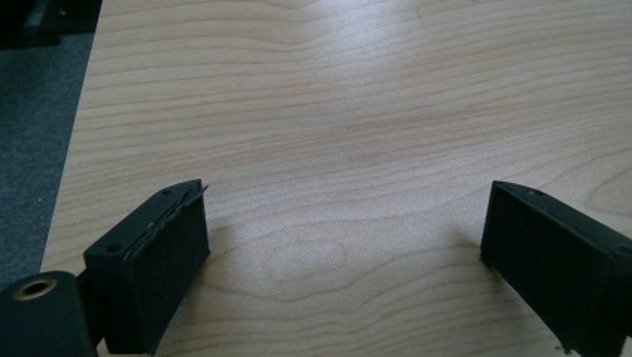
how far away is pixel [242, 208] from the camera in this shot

10.6cm

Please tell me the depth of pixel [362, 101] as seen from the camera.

12.7cm

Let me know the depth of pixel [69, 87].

103.6cm

